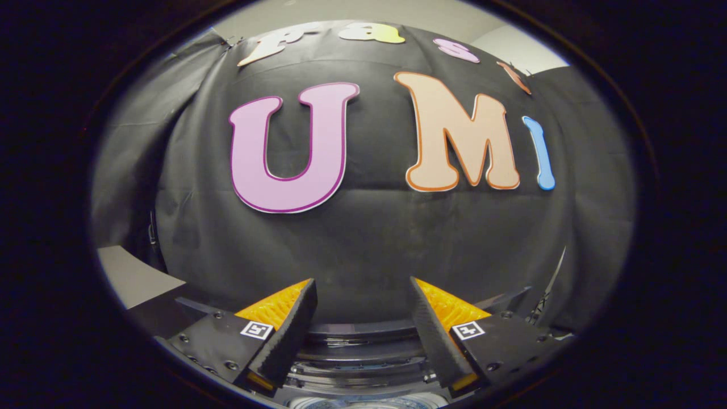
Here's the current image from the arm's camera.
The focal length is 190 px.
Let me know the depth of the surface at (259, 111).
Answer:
27.5cm
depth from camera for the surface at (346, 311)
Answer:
32.6cm
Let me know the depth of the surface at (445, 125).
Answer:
29.1cm
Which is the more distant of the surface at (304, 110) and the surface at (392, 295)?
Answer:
The surface at (392, 295)
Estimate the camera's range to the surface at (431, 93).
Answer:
27.8cm
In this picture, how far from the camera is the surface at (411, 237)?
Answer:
31.8cm
